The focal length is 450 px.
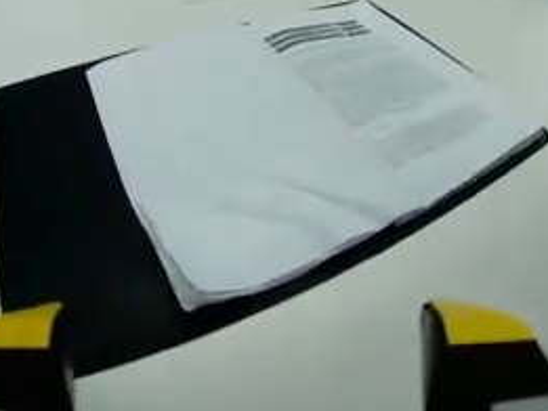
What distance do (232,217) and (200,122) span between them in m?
0.106

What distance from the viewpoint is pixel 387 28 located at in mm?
490

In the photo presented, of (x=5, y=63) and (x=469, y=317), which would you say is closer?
(x=469, y=317)

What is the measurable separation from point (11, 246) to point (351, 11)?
1.521 ft

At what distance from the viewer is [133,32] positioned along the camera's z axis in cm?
46.9

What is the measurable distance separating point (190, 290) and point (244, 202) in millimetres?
79

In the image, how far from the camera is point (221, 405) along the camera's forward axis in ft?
0.757

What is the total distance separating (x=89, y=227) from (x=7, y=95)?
0.206 m

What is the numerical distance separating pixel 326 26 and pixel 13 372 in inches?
19.12

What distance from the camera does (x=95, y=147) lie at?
34.6cm

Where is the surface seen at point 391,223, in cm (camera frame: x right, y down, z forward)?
(8.4, 1.5, 31.1)

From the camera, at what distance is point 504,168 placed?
359 millimetres

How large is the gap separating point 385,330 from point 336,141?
0.529 ft

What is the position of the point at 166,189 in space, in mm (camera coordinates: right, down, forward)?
(-79, -10, 321)

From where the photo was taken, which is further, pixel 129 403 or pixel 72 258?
pixel 72 258

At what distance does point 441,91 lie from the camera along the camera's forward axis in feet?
1.342

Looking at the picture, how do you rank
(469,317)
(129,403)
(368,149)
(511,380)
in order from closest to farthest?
(511,380) < (469,317) < (129,403) < (368,149)

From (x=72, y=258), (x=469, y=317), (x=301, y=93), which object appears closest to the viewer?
(x=469, y=317)

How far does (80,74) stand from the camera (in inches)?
16.16

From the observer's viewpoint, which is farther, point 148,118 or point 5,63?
point 5,63

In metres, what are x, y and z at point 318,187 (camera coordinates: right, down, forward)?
(0.032, -0.013, 0.325)

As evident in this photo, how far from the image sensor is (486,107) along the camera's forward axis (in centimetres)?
39.5

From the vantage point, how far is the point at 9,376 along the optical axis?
7.4cm
